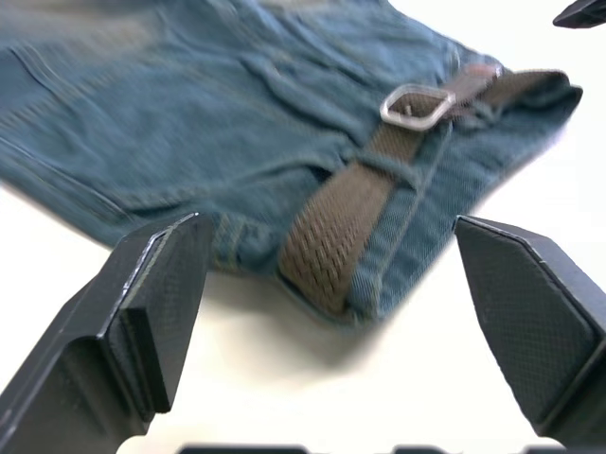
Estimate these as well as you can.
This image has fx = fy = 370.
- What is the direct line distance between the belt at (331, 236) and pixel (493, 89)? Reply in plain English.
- Estimated: 0.253 metres.
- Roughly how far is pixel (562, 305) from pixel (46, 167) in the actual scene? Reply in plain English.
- Estimated: 0.256 metres.
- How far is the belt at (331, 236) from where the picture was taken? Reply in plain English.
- 0.178 metres from the camera.
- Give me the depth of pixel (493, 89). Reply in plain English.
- Roughly 0.329 metres from the viewpoint.
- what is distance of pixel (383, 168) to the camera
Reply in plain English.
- Approximately 0.236 metres.
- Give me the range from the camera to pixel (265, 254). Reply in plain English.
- It's about 0.178 metres away.
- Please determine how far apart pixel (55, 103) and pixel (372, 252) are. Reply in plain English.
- Somewhere around 0.244 metres.
